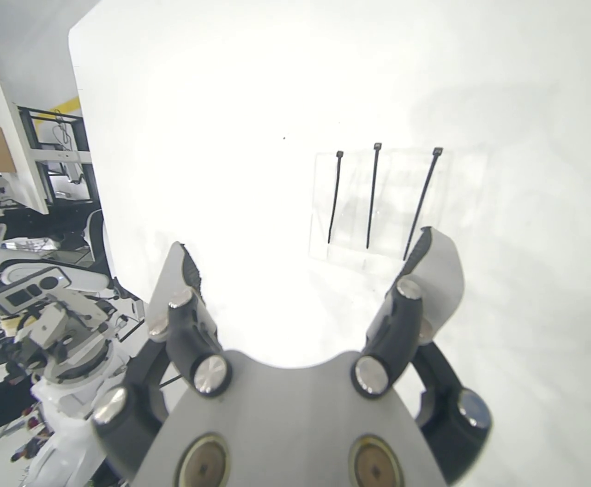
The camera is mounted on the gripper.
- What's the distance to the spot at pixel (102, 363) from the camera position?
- 31.7 cm
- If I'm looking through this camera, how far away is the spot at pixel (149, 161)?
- 35.4 cm
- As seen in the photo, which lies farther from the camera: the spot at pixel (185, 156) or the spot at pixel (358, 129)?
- the spot at pixel (185, 156)
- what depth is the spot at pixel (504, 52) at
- 12.4 cm
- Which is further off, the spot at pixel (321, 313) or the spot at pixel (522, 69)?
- the spot at pixel (321, 313)
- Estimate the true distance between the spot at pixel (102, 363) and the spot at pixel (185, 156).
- 34.4 cm
